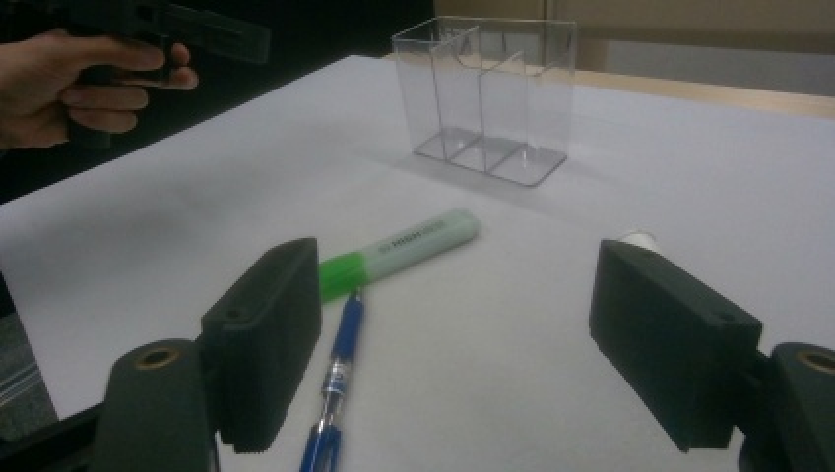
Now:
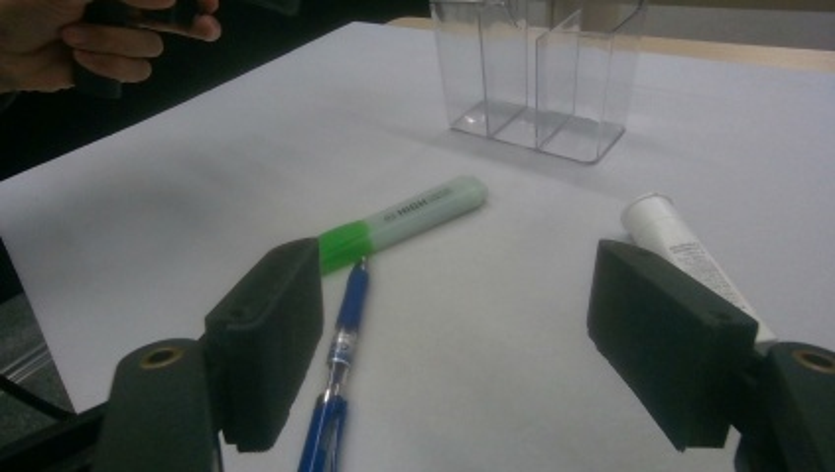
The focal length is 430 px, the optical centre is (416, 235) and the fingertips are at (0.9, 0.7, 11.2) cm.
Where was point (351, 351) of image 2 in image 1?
[345, 380]
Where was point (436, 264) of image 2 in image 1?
[428, 295]
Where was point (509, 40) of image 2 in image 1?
[460, 75]
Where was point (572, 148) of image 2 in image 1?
[517, 172]
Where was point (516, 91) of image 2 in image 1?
[470, 121]
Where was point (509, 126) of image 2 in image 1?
[464, 152]
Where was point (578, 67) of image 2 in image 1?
[520, 100]
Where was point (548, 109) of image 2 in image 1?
[498, 137]
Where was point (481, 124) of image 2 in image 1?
[440, 150]
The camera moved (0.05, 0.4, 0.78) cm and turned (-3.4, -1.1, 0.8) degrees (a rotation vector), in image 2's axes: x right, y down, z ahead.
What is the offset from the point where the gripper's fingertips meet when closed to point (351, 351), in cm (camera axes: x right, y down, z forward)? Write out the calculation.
In image 1: (345, 380)
Lens distortion: small
Corrected for the turn = (345, 380) rotated by (3.4, 1.1, -0.8) degrees = (356, 353)
Disparity in x = 356 - 351 = 5 px, too small to triangulate
Depth ~ 20.6 cm
Right of the camera = (x - centre x) * depth / focal length = (351 - 416) * 20.6 / 430 = -3.1 cm
Down from the camera = (y - centre y) * depth / focal length = (351 - 235) * 20.6 / 430 = 5.6 cm
Offset = (right, down, depth) - fingertips = (-3.1, 5.6, 20.6) - (0.9, 0.7, 11.2) = (-4.0, 4.9, 9.4) cm
Between the fingers? no
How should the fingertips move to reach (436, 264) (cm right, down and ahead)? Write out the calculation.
In image 1: (428, 295)
Lens distortion: small
Corrected for the turn = (428, 295) rotated by (3.4, 1.1, -0.8) degrees = (437, 269)
Disparity in y = 269 - 264 = 5 px, too small to triangulate
Depth ~ 24.6 cm
Right of the camera = (x - centre x) * depth / focal length = (436 - 416) * 24.6 / 430 = 1.1 cm
Down from the camera = (y - centre y) * depth / focal length = (264 - 235) * 24.6 / 430 = 1.7 cm
Offset = (right, down, depth) - fingertips = (1.1, 1.7, 24.6) - (0.9, 0.7, 11.2) = (0.2, 1.0, 13.4) cm
Between the fingers? no
